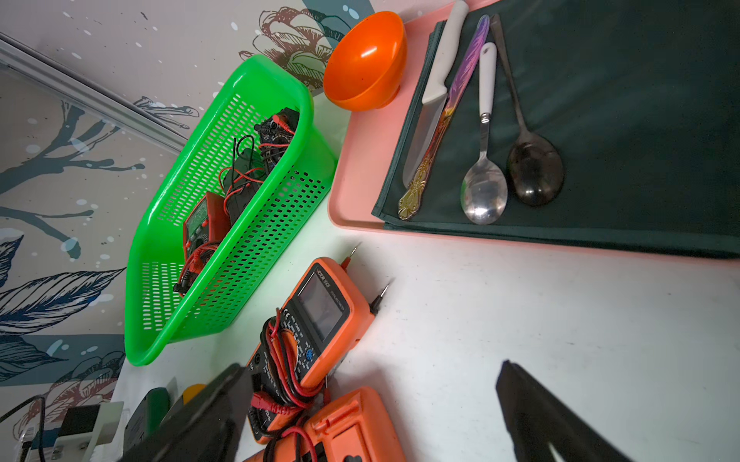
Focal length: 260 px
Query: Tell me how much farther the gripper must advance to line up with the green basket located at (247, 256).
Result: 0.203 meters
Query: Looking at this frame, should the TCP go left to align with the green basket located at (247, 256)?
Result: yes
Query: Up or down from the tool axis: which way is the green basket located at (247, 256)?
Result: down
